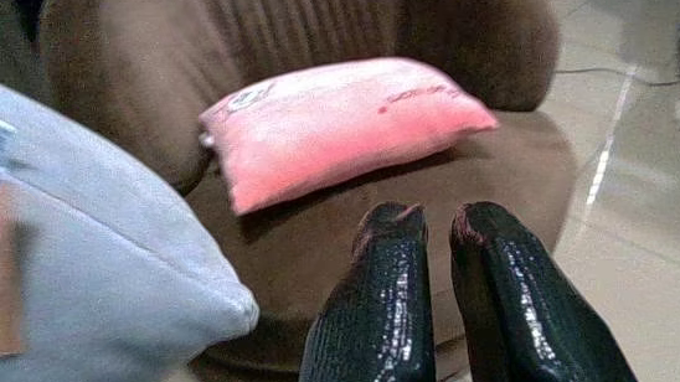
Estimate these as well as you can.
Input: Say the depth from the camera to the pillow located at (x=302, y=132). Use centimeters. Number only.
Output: 67.5
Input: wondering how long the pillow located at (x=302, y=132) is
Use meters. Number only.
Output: 0.360
